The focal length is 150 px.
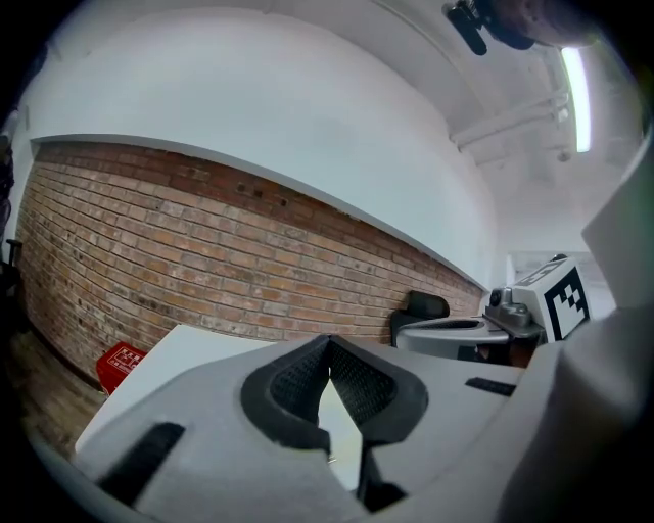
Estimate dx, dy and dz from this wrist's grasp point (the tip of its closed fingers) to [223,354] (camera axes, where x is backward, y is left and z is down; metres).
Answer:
(-0.320, 0.370, 0.284)

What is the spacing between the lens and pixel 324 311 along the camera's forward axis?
735 millimetres

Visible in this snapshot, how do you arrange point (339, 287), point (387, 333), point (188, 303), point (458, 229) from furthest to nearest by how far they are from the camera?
1. point (458, 229)
2. point (387, 333)
3. point (339, 287)
4. point (188, 303)

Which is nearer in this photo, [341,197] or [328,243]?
[341,197]

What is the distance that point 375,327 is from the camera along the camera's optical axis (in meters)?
0.869

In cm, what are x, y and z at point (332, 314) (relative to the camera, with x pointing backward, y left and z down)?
(-75.3, -3.1, 27.8)

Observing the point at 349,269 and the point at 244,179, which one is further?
the point at 349,269

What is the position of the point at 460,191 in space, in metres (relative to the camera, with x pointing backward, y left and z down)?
(-1.120, -1.269, -0.644)

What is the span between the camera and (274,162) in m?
0.497

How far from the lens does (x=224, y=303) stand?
55.8cm

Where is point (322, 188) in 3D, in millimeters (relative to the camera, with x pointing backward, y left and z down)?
(-572, 16, -278)

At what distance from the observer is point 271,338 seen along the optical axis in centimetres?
63.5

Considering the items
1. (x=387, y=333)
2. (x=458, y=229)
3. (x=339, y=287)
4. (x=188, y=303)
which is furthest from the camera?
(x=458, y=229)

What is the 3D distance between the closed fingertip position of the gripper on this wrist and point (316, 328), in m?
0.677

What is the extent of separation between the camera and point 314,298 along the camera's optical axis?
0.713 metres

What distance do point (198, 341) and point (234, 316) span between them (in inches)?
6.95

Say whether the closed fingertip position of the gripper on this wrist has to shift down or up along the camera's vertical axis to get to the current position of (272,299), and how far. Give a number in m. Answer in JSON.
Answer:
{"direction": "down", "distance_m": 0.124}

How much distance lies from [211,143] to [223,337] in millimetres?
759

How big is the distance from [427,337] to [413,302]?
94.5 centimetres

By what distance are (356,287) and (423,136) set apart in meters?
1.277

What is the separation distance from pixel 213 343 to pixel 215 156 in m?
0.709

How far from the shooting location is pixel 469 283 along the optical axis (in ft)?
4.806

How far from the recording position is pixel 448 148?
1078 mm

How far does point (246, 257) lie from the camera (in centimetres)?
59.7

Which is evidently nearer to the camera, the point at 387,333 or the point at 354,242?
the point at 354,242

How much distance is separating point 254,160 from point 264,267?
417 mm

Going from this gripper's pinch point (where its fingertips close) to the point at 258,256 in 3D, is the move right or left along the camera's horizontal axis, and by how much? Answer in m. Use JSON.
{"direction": "left", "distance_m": 0.295}
